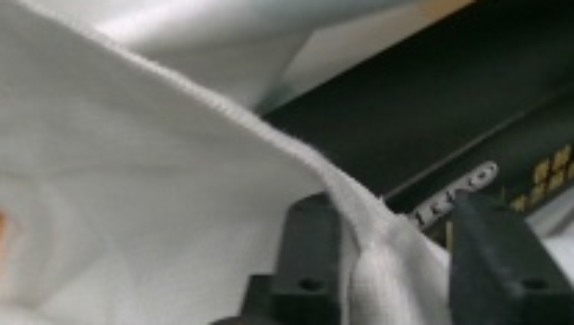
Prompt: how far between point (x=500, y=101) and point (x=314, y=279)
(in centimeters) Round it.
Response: The real-world distance between point (x=500, y=101) and point (x=314, y=279) is approximately 10 cm.

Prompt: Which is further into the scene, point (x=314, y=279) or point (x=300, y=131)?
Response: Looking at point (x=314, y=279) and point (x=300, y=131), the one further back is point (x=300, y=131).

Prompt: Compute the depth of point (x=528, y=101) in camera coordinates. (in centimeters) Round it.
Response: The z-distance from the camera to point (x=528, y=101) is 15 cm.

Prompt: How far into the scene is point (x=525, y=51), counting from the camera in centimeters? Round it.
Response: The z-distance from the camera to point (x=525, y=51) is 17 cm.

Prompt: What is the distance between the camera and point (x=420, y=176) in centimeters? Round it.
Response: Point (x=420, y=176) has a depth from the camera of 15 cm.

